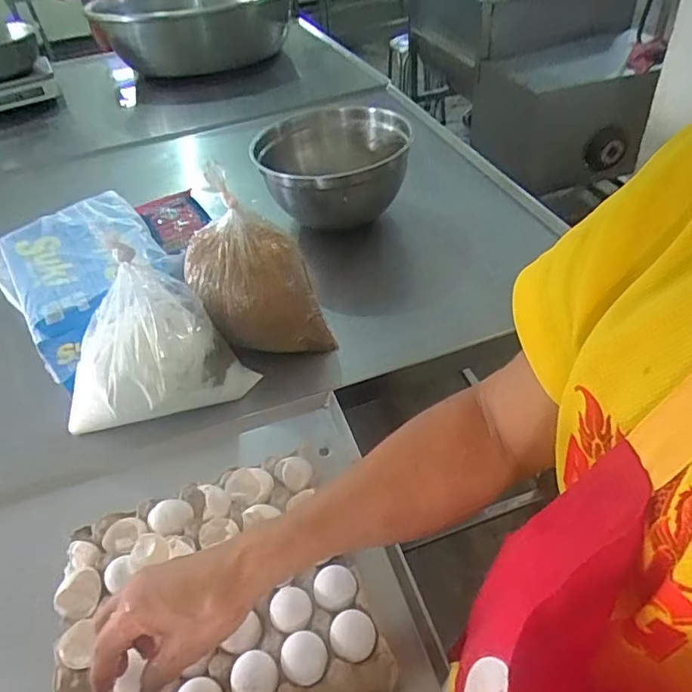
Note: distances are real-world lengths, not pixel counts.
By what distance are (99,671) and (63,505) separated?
36.9cm

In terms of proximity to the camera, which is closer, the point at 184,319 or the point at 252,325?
the point at 184,319

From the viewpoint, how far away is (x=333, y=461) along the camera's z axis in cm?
70.3

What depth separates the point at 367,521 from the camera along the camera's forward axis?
414 mm

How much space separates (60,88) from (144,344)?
1.357 m

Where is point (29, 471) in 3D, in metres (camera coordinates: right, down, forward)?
(-0.443, 0.176, 0.762)

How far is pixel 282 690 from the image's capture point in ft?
1.582

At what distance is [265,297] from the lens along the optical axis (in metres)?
0.794

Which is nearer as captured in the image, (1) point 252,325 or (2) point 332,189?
(1) point 252,325

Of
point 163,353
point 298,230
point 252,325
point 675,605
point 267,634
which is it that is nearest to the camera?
point 675,605

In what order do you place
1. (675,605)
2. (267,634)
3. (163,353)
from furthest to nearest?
1. (163,353)
2. (267,634)
3. (675,605)

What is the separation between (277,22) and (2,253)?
1.801 m

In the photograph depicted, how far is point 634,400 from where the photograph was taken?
22.3 centimetres

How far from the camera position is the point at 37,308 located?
2.647 feet

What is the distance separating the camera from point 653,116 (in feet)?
5.749

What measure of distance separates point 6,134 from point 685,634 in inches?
78.61

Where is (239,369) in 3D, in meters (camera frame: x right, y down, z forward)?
(-0.158, 0.034, 0.813)

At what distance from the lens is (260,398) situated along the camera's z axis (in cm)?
81.3

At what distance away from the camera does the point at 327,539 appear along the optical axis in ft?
1.335

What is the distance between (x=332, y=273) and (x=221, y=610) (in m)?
0.779

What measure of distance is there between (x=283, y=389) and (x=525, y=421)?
1.663ft

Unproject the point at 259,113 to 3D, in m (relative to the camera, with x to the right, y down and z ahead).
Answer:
(-0.257, -0.691, 1.622)
